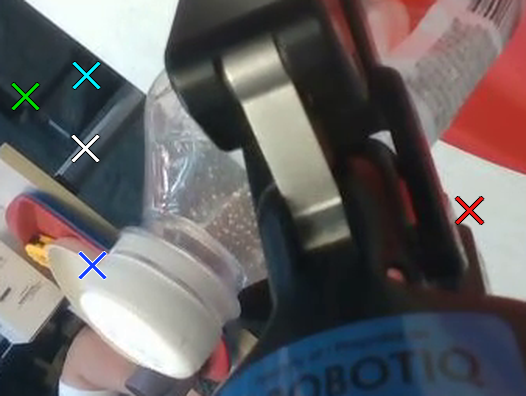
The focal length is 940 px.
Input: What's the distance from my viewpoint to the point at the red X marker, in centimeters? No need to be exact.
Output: Roughly 55 cm.
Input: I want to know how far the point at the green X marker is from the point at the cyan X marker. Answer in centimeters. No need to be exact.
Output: Roughly 27 cm.
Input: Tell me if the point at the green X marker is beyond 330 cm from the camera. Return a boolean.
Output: False
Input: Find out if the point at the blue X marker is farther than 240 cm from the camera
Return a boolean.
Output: False
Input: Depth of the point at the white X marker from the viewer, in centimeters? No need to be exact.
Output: Roughly 158 cm.
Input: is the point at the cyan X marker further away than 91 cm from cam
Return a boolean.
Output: True
